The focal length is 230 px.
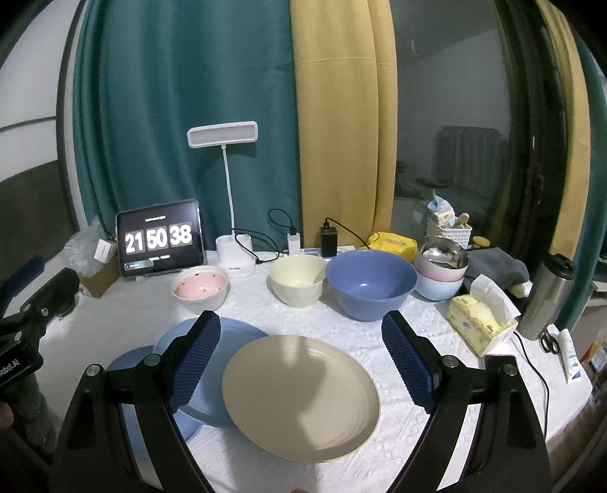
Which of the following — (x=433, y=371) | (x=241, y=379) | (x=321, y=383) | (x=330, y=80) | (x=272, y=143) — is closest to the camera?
(x=433, y=371)

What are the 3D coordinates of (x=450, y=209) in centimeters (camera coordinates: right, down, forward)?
(36.7, -9.1, 48.1)

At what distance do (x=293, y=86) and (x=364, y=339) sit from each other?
555 mm

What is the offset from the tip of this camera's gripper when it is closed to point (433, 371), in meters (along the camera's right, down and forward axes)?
(0.045, 0.006, -0.066)

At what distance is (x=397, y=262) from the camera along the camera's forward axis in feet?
1.419

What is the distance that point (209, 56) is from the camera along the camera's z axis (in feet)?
1.274

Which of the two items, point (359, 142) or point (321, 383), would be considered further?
point (359, 142)

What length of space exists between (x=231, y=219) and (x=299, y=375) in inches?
15.66

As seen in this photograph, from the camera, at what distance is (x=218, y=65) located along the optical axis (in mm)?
402

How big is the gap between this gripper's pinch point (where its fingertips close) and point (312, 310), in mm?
319

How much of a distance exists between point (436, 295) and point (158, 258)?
0.645 meters

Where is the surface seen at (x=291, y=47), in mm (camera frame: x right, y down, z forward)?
(-21, -472, 402)

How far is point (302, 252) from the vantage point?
0.593 meters

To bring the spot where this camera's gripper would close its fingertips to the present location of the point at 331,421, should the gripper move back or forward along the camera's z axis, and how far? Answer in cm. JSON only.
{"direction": "forward", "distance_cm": 9.9}

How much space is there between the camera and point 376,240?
21.92 inches

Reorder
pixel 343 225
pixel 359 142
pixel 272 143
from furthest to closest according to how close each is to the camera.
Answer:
pixel 343 225
pixel 272 143
pixel 359 142

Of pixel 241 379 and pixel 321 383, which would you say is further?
pixel 321 383

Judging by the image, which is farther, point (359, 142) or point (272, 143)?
point (272, 143)

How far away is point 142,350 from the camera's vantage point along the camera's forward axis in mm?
290

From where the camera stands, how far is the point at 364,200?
54.8 centimetres

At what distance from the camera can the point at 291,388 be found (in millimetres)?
272

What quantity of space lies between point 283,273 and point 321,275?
0.259 feet

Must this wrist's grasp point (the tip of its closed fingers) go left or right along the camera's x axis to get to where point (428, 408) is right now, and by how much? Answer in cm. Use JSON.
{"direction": "right", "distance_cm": 4.3}

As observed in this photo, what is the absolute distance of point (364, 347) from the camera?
1.125 feet

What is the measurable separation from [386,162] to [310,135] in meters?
0.181

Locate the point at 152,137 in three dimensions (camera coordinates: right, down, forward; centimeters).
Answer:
(-39.0, -28.9, 47.6)

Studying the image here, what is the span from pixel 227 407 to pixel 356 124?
0.535 meters
